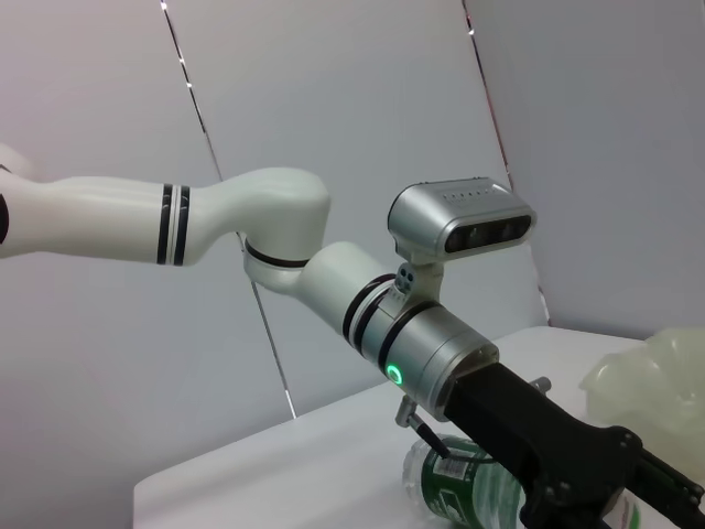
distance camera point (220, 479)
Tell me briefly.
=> 29.4 inches from the camera.
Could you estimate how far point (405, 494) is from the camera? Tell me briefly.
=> The depth is 22.9 inches.
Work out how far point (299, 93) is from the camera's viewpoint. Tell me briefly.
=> The camera is 35.2 inches from point (299, 93).
